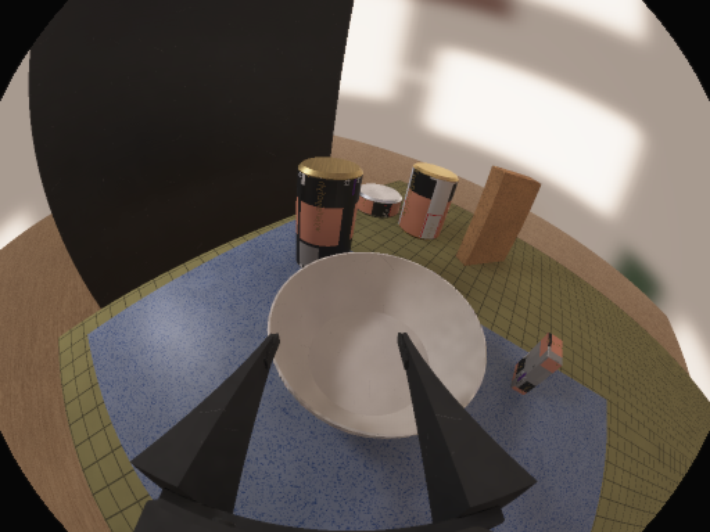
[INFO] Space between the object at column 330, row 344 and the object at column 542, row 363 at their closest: 6.9 centimeters
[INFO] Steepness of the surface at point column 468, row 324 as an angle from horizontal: 80 degrees
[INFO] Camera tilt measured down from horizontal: 39 degrees
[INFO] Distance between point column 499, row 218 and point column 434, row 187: 10.4 centimeters
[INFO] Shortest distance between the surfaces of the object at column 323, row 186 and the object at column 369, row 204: 11.8 centimeters
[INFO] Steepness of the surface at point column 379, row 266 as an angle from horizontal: 78 degrees
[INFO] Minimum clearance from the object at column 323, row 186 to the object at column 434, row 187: 12.2 centimeters
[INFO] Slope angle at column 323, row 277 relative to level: 72 degrees
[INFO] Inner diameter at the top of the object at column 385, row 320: 15.7 centimeters
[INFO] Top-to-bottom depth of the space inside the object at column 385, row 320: 5.2 centimeters
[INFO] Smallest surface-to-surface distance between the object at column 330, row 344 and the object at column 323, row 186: 3.4 centimeters
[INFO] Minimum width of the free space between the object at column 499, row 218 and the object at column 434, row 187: 4.6 centimeters
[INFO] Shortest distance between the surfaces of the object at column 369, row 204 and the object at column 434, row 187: 1.3 centimeters
